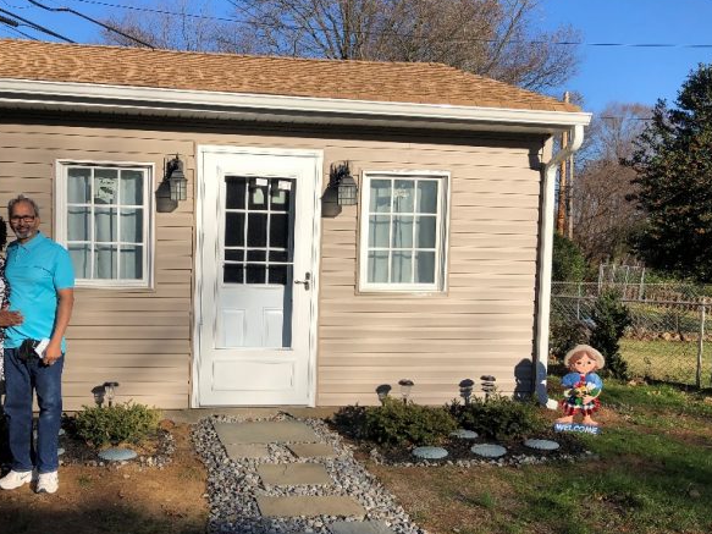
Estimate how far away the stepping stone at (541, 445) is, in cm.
509.4
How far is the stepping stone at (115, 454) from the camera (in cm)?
465.6
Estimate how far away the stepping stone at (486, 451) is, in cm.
496.9
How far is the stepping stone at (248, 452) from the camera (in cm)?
495.3
